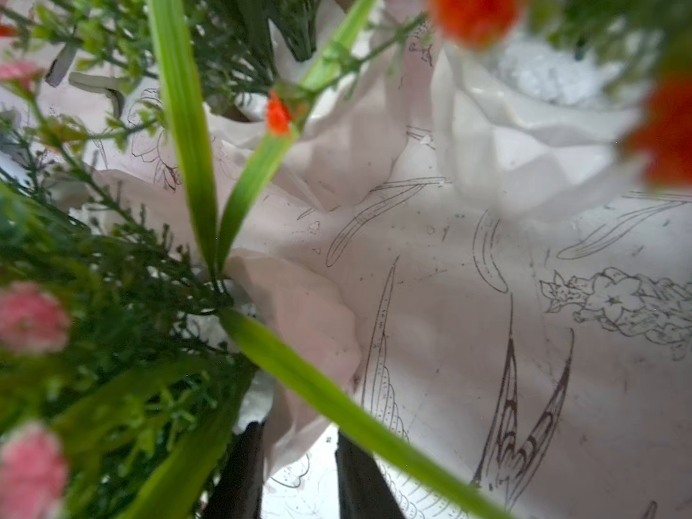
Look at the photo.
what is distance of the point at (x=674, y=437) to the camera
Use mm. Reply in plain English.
The camera sees the point at (x=674, y=437) at a depth of 143 mm.

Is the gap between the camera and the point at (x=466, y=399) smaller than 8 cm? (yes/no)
No.

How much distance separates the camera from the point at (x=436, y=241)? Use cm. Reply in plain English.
The estimated depth of the point at (x=436, y=241) from the camera is 17.4 cm.

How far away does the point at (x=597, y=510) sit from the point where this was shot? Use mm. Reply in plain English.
In this image, the depth of the point at (x=597, y=510) is roughly 145 mm.

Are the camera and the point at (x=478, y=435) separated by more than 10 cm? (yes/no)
Yes.

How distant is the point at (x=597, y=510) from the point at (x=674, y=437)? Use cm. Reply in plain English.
Between the point at (x=674, y=437) and the point at (x=597, y=510), the distance is 3.9 cm.

